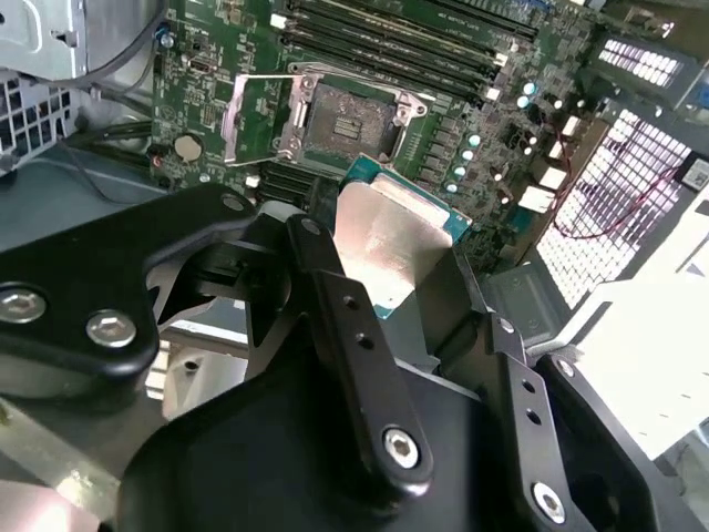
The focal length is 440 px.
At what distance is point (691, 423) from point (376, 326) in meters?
0.66

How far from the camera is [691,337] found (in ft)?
1.53

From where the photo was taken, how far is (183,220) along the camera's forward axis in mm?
91

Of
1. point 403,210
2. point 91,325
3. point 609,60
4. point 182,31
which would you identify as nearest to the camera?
point 91,325

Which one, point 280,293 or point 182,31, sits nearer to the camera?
point 280,293

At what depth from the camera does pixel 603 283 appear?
0.23 meters

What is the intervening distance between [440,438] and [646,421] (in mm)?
622

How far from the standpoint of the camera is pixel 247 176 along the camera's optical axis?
0.34 m

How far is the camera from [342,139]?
0.33 m

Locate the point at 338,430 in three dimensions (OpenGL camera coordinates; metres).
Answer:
(-0.002, -0.025, -0.065)

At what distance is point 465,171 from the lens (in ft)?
1.13

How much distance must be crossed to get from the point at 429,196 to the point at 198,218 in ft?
0.25

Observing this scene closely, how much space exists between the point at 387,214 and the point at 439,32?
206 millimetres

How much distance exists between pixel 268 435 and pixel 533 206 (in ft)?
1.02

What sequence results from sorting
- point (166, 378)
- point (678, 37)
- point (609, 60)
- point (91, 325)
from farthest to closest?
point (166, 378), point (609, 60), point (678, 37), point (91, 325)

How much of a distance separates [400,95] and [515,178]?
0.368 feet

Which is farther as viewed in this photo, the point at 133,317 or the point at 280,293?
the point at 280,293

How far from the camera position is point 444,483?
0.224 ft

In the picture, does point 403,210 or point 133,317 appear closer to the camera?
point 133,317

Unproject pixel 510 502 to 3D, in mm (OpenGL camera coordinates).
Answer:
(24, -36, -66)

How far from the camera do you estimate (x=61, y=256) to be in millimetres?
70

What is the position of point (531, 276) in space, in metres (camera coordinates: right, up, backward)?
(0.132, -0.009, -0.323)

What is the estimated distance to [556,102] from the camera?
302mm
